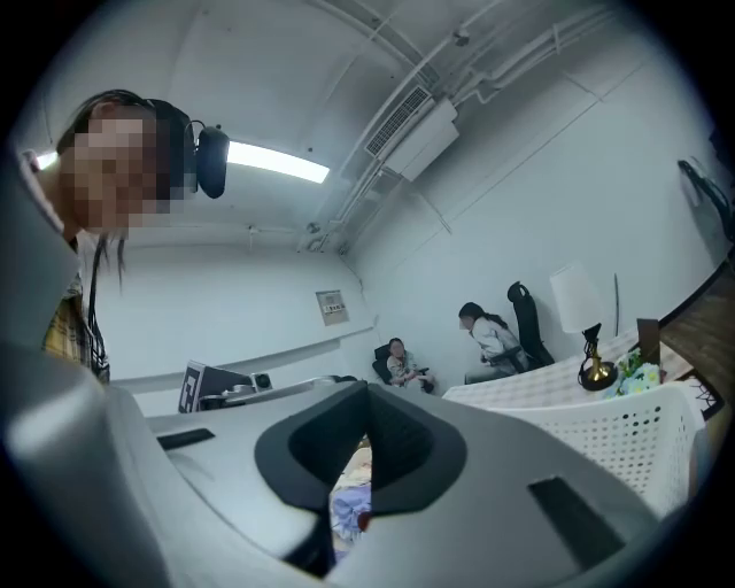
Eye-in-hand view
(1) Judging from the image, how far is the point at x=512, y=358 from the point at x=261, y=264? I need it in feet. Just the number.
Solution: 9.4
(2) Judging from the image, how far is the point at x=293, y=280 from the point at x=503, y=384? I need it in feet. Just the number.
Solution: 8.0
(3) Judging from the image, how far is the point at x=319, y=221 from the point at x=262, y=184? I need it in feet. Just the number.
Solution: 3.1
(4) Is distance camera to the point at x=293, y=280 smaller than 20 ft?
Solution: yep
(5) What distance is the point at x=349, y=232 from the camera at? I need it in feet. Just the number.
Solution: 9.4
